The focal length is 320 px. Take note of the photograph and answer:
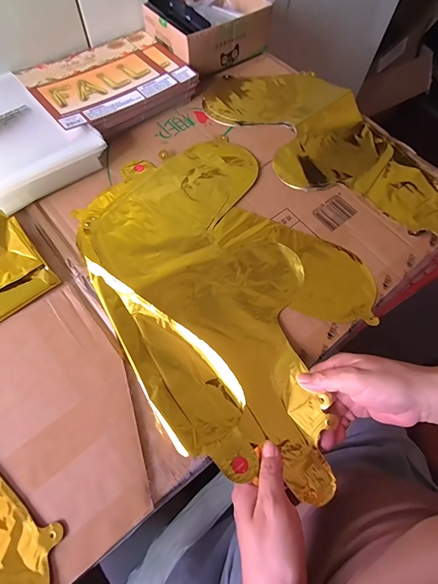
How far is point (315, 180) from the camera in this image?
467mm

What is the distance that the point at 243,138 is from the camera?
1.647 ft

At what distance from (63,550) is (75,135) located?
1.574 ft

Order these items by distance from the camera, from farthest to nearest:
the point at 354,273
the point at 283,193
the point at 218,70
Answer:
the point at 218,70 > the point at 283,193 > the point at 354,273

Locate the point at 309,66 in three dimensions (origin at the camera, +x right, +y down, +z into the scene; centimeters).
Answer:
(31.7, -78.5, 112.5)

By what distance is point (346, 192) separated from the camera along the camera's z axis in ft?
1.53

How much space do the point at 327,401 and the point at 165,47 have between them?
600 millimetres

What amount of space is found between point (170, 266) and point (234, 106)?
31.6cm

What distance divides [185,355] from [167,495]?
130mm

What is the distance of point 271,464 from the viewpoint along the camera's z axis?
0.29 meters

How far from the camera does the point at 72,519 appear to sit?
28.6cm

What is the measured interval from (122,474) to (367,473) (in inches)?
12.34

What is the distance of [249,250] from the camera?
0.41 meters

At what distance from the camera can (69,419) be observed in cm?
32.0

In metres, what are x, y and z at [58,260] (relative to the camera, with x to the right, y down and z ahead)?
(-0.196, -0.038, 0.396)

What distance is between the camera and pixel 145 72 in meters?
0.52

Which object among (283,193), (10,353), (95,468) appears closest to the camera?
(95,468)

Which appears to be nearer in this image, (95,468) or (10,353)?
(95,468)

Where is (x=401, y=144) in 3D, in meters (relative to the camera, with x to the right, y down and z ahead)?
(0.291, -0.235, 0.516)

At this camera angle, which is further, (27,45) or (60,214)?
(27,45)

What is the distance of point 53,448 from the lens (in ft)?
1.01

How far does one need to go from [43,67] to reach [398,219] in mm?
592

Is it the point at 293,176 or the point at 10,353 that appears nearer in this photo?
the point at 10,353
